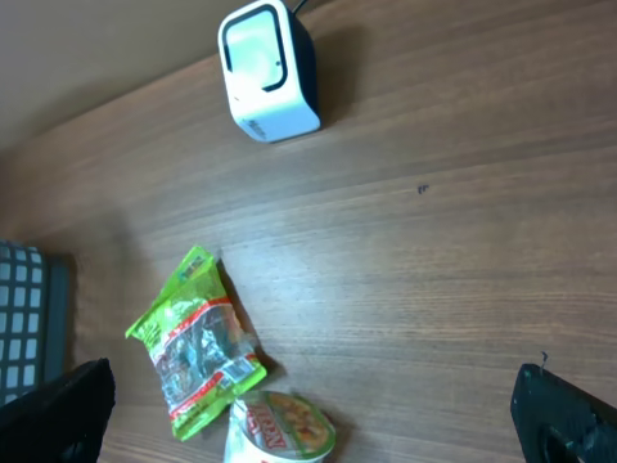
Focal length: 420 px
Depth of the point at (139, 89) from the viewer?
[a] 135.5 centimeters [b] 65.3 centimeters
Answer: b
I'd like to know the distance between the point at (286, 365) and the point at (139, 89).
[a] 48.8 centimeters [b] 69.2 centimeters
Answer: a
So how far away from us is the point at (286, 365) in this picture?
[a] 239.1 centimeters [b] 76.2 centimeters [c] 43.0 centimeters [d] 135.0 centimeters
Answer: c
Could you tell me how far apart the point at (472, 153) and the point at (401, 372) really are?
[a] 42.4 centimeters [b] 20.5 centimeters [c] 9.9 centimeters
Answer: b
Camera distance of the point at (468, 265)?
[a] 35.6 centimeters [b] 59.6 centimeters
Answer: a
